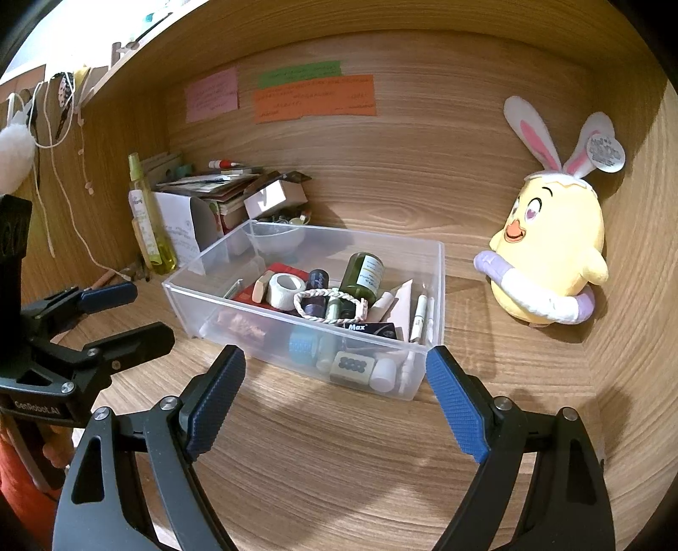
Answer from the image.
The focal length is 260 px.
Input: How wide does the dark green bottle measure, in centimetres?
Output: 4.0 cm.
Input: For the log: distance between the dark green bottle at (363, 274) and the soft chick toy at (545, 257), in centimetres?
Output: 19.3 cm.
